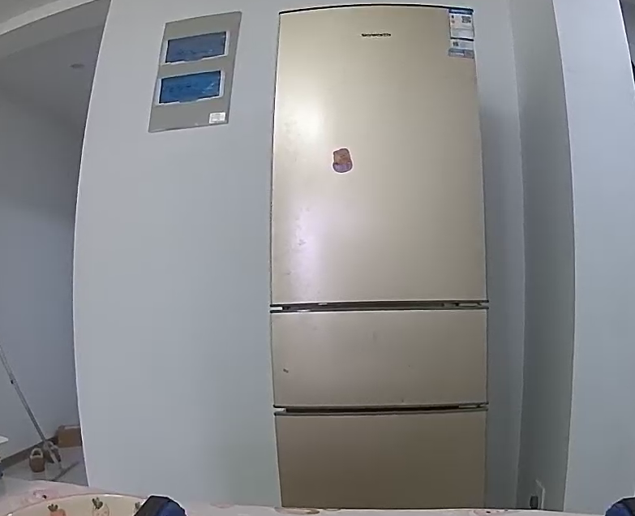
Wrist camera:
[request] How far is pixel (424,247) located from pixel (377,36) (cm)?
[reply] 57.7
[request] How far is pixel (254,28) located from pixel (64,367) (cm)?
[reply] 268.1
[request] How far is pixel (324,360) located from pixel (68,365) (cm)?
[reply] 287.6
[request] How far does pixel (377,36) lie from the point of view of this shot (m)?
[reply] 1.215
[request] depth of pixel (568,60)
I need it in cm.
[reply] 121.9
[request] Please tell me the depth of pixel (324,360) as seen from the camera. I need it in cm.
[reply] 114.3
